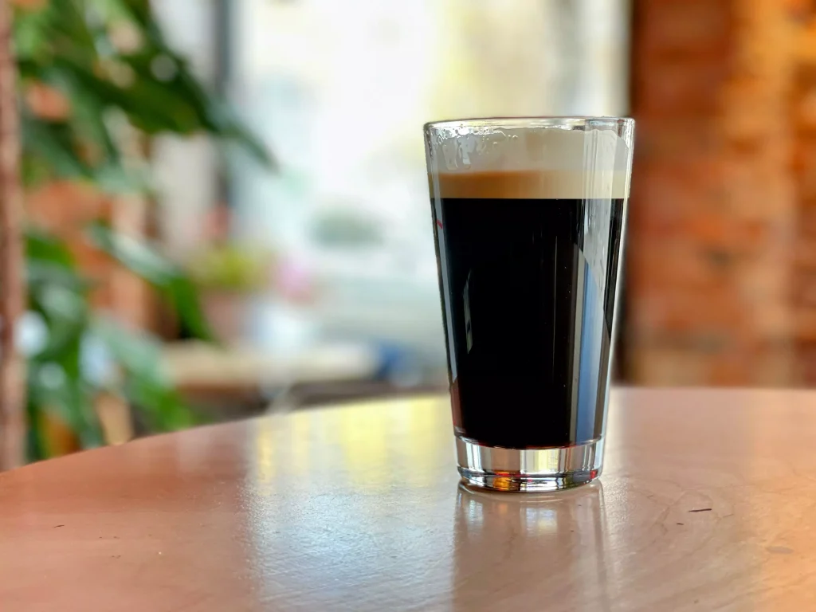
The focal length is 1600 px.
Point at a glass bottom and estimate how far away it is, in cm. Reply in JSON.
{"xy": [528, 466], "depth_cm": 67.1}
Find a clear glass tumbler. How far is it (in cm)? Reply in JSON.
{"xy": [530, 290], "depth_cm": 67.8}
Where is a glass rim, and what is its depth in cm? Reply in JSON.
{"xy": [532, 122], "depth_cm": 66.6}
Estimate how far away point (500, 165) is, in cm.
67.0
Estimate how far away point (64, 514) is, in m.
0.63
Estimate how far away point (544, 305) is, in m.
0.68
